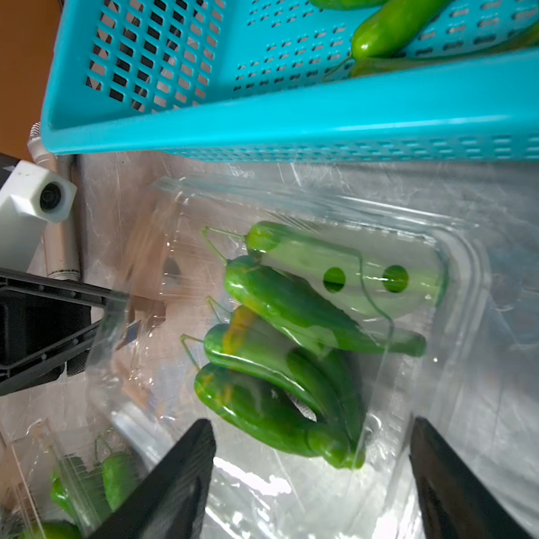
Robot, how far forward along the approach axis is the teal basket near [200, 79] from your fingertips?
Estimated 225 mm.
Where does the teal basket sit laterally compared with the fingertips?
94 mm to the left to line up with the teal basket.
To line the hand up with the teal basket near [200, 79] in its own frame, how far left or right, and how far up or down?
The sideways and vertical offset from the gripper's axis to the teal basket near [200, 79] is 94 mm to the left and 103 mm up.
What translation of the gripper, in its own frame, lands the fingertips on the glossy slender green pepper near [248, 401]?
The TCP reaches the glossy slender green pepper near [248, 401] after a tool-frame translation of 33 mm to the left, 41 mm down and 47 mm forward.
